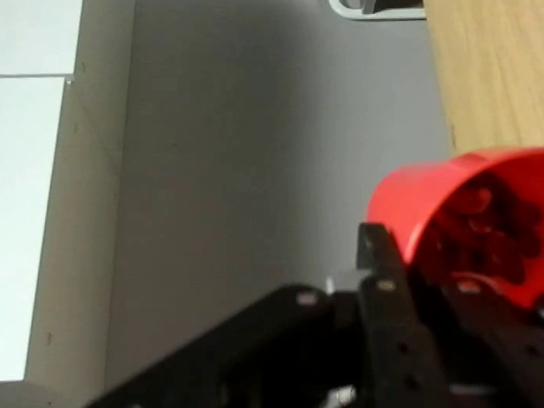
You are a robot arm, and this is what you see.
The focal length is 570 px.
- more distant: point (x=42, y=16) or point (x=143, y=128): point (x=143, y=128)
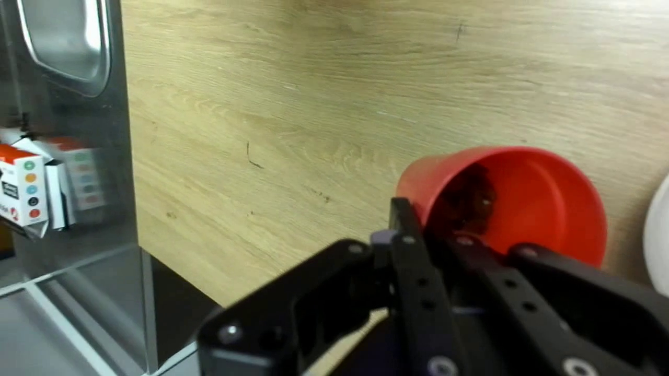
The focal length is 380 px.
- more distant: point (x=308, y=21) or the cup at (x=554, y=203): point (x=308, y=21)
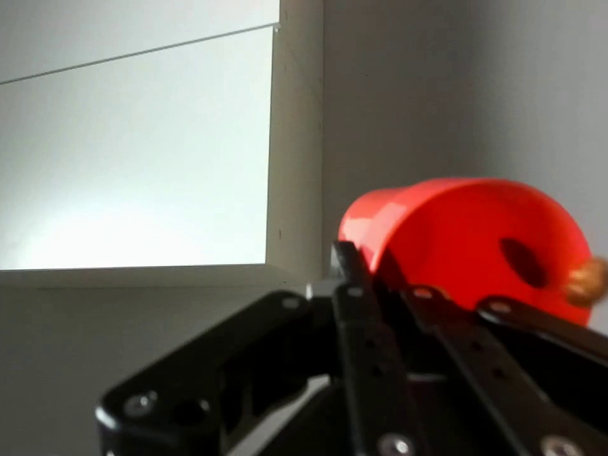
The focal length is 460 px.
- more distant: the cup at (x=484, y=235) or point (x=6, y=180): point (x=6, y=180)
